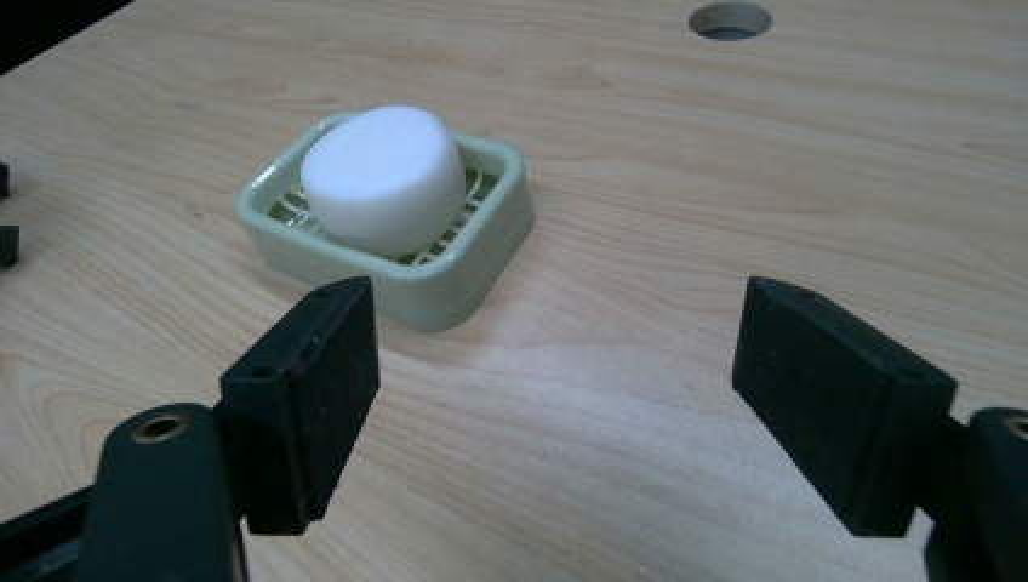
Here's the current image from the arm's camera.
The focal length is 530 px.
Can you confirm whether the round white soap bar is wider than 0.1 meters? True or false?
False.

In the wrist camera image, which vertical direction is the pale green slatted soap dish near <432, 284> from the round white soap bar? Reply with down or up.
down

